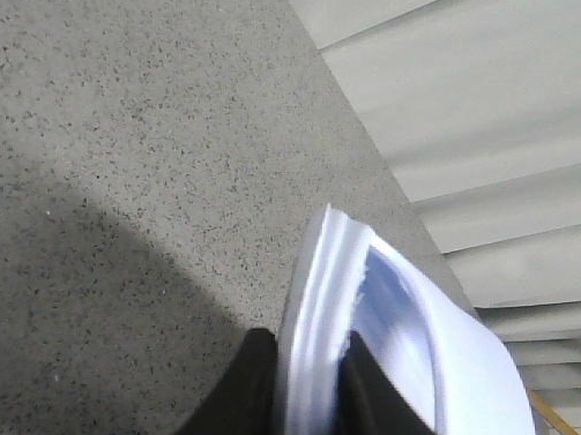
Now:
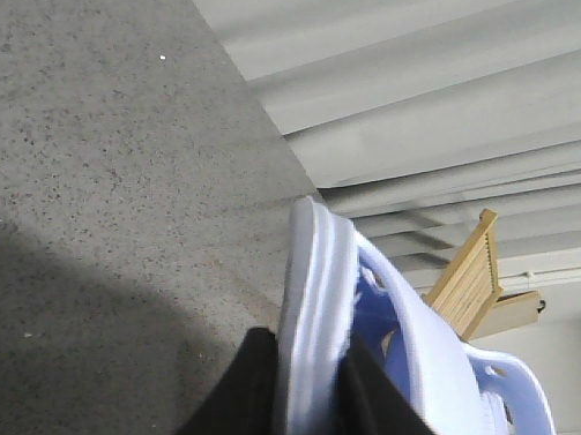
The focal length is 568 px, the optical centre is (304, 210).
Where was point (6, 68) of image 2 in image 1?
[231, 205]
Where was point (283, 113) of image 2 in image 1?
[445, 233]
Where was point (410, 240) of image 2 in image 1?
[577, 372]
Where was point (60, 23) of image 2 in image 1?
[271, 164]
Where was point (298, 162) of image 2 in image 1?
[456, 280]
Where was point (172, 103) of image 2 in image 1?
hidden
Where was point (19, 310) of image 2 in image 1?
hidden
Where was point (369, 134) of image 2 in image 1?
[534, 257]
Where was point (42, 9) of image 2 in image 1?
[259, 154]
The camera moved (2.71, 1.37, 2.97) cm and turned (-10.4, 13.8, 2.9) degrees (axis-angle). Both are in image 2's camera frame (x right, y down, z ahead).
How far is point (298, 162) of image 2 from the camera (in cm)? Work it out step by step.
In image 1: (456, 280)
Lens distortion: small
Corrected for the turn = (456, 280) rotated by (10.4, -13.8, -2.9) degrees = (316, 171)
Parallax in x = 316 - 298 = 18 px
Pixels from centre = 316 - 304 = 12 px
Depth = (focal length · move right - pixels from centre · move ahead) / parallax = (568 · 2.71 - 12 · 2.97) / 18 = (1539.28 - 35.64) / 18 = 1503.64 / 18 = 83.5 cm
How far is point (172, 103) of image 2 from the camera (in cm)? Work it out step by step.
In image 1: hidden, so can't triangulate
Depth ≈ 49.9 cm
